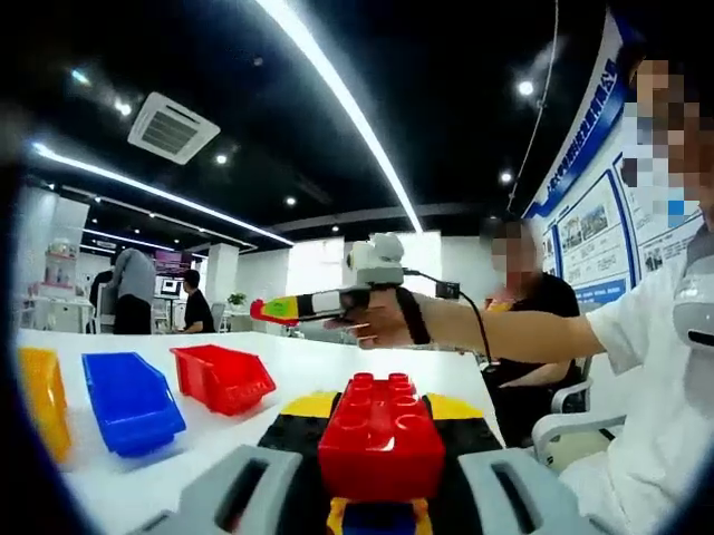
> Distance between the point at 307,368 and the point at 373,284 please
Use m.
Close to 0.399 metres.
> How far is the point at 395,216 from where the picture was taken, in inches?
Close to 158.9 inches.
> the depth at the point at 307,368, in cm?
Estimated at 58.4 centimetres.
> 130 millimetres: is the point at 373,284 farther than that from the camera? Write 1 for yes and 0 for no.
1
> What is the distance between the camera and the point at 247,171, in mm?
Maybe 2669 millimetres.
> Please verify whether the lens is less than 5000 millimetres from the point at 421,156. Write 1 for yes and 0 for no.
1
